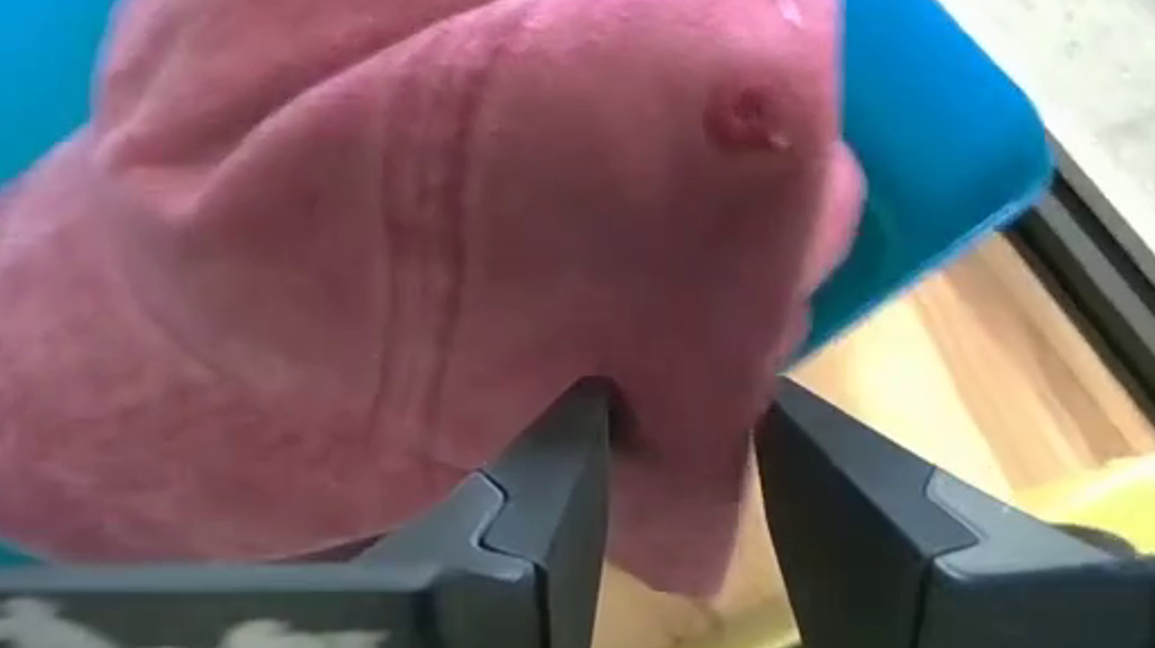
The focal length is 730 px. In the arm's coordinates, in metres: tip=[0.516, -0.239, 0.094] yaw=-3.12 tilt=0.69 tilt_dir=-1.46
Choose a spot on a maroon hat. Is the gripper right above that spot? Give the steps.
Maroon hat: at (453, 178)
Going straight down, the gripper lands at: (699, 421)
Gap right in the image ≈ -0.032 m
Gap up in the image ≈ 0.030 m
Image right, in the arm's axes = (cos(yaw), sin(yaw)) = (cos(-3.12), sin(-3.12)) = (-1.000, -0.022)
Image up, in the arm's axes = (-sin(yaw), cos(yaw)) = (0.022, -1.000)
Move = gap right × image right + gap up × image up = -0.032 × (-1.000, -0.022) + 0.030 × (0.022, -1.000) = (0.033, -0.029) m
Target = tip + move = (0.516, -0.239) + (0.033, -0.029) = (0.549, -0.268) m
Length of the move = √(0.033² + (-0.029)²) = 0.044 m
Lined up (within 0.02 m)? 0.044 ≥ 0.02, so no
